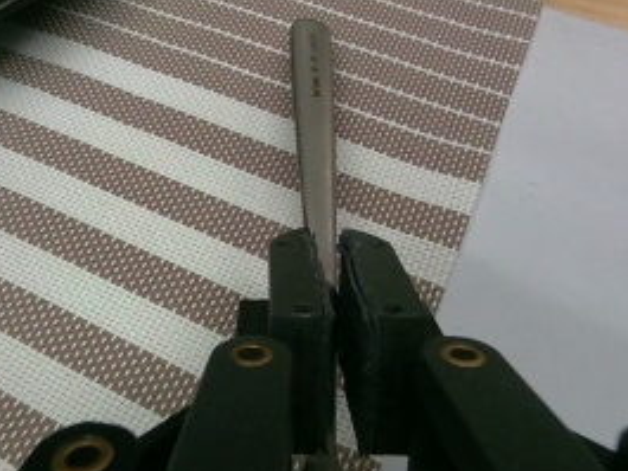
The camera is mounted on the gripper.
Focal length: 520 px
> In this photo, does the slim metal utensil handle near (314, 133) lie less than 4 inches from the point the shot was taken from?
No.
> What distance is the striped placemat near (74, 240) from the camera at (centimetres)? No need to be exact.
~13 centimetres.
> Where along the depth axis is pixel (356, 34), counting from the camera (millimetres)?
~175 millimetres.
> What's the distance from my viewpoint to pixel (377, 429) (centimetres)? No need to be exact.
~7 centimetres.
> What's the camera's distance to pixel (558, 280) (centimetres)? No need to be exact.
~14 centimetres.
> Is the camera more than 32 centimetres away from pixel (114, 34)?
No.
